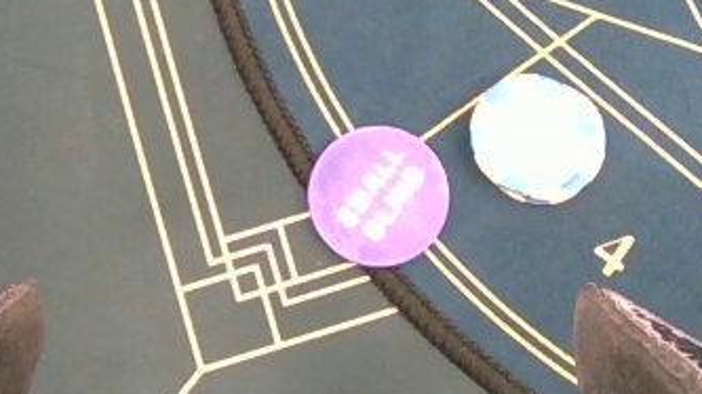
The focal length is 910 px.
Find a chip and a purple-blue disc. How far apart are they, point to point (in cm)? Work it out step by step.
Chip: pixel (536, 119), depth ~ 30.0 cm
Purple-blue disc: pixel (382, 197), depth ~ 30.4 cm
Gap in the image plane ~ 5.7 cm
Depth gap = 30.4 - 30.0 = 0.4 cm
Straight-line distance = sqrt(gap in the image plane**2 + depth gap**2) = sqrt(5.7**2 + 0.4**2) = 5.7 cm
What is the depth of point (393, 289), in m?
0.306
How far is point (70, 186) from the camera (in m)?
0.312
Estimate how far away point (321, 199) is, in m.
0.304
